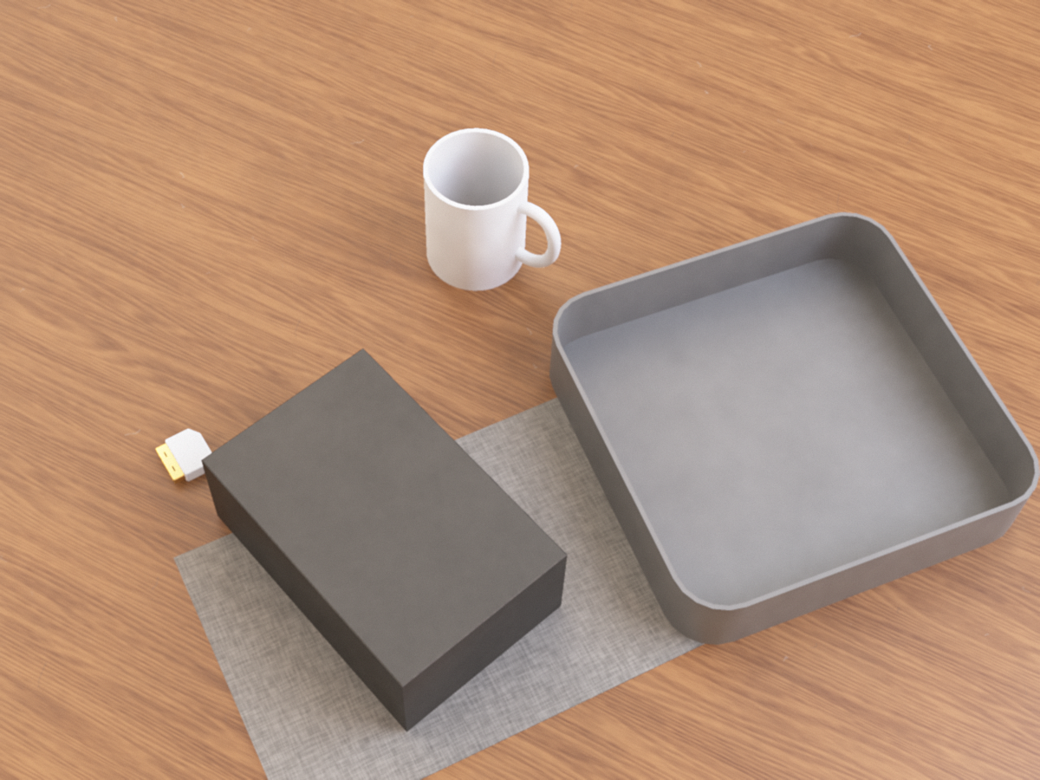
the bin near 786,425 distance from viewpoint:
119.1 centimeters
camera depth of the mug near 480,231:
119.0 centimeters
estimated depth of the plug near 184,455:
115.3 centimeters
